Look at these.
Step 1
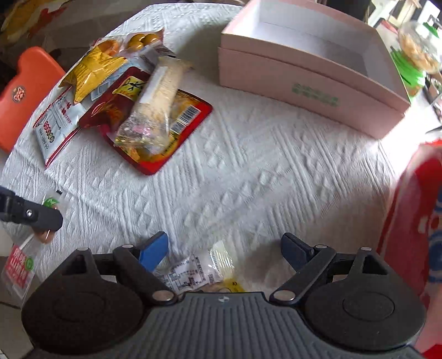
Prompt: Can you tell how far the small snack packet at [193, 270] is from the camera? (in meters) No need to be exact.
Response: 0.14m

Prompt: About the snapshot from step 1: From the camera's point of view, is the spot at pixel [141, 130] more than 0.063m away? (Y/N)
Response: Y

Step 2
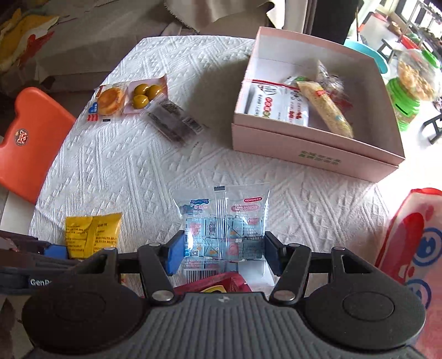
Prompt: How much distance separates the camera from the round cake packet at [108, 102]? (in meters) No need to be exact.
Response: 0.27m

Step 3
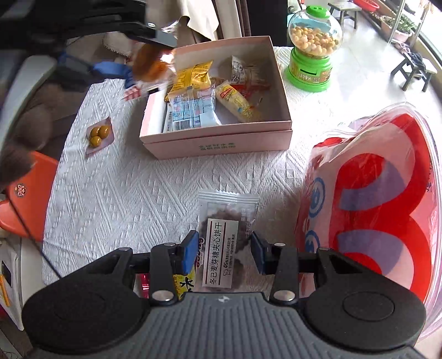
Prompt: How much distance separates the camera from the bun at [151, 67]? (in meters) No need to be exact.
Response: 0.18m

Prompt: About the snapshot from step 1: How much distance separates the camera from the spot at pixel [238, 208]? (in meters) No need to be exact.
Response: 0.17m

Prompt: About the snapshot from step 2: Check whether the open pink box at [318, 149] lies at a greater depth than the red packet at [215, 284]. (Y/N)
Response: Y

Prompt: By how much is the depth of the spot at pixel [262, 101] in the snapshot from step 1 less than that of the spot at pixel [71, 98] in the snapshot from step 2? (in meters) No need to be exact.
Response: 0.81m

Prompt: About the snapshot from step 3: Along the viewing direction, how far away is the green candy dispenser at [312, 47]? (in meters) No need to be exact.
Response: 0.23m

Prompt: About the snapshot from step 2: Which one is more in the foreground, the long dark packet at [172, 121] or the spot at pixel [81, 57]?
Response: the long dark packet at [172, 121]

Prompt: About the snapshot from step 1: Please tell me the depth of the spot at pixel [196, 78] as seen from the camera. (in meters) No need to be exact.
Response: 0.22m

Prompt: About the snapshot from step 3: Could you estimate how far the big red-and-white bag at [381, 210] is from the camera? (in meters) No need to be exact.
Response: 0.09m

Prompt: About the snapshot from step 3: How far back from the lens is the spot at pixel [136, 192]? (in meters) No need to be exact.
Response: 0.31m

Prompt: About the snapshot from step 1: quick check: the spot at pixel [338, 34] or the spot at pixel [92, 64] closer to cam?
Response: the spot at pixel [92, 64]

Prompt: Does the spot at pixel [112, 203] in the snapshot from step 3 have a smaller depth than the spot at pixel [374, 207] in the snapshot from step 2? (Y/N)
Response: N

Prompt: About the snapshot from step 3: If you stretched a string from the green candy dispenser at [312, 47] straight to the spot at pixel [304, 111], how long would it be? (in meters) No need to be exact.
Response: 0.11m

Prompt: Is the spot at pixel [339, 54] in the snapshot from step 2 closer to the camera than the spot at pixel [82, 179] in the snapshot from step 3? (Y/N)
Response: Y

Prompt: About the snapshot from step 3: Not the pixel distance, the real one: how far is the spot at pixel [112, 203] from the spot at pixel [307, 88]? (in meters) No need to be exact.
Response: 0.39m

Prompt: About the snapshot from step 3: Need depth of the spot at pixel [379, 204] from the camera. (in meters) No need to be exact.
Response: 0.09m

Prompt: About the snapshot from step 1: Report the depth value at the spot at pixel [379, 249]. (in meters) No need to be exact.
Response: 0.14m

